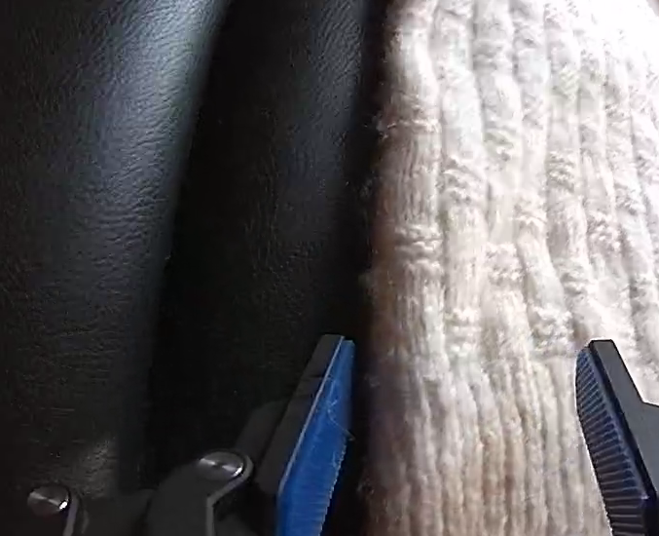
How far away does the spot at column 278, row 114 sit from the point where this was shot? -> 15.7 cm
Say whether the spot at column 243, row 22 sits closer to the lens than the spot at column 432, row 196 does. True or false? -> False
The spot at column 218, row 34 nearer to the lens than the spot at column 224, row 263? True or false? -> False
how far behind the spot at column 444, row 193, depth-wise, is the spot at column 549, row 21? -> 5.7 cm
